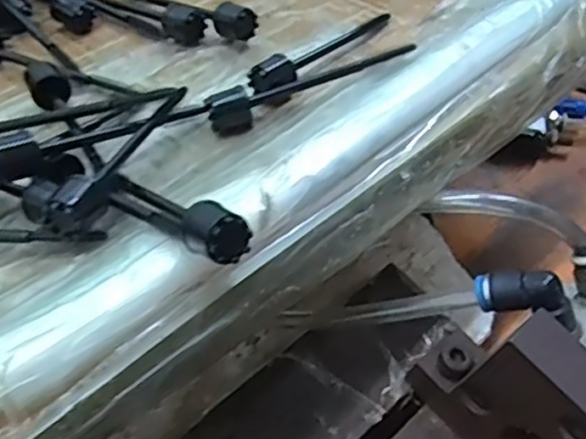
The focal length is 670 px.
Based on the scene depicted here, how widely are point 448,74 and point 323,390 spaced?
13.3 cm

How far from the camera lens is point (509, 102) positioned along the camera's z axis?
27.5cm

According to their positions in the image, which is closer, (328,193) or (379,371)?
(328,193)

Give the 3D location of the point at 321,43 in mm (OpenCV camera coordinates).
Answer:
(13, -79, 302)

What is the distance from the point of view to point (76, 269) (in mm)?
195

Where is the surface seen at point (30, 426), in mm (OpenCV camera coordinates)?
(-65, 51, 168)

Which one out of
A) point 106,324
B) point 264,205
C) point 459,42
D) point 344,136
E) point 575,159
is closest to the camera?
point 106,324

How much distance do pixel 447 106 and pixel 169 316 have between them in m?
0.13

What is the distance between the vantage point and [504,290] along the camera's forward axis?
0.763 feet

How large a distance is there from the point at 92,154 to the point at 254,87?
0.07 meters

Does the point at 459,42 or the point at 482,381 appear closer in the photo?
the point at 482,381

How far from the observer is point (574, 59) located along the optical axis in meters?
0.29

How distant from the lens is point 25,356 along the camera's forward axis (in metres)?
0.17

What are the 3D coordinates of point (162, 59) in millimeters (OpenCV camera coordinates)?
(-58, -71, 300)

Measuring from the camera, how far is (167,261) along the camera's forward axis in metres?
0.19

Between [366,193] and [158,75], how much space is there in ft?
0.38

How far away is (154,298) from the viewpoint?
186mm

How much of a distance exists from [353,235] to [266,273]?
0.122ft

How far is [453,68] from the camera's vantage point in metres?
0.26

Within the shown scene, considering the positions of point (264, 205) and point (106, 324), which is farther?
point (264, 205)

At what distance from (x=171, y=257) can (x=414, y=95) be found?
11.3cm

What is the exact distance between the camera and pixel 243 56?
0.980ft

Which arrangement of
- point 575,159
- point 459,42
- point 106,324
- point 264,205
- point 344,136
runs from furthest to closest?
point 575,159, point 459,42, point 344,136, point 264,205, point 106,324
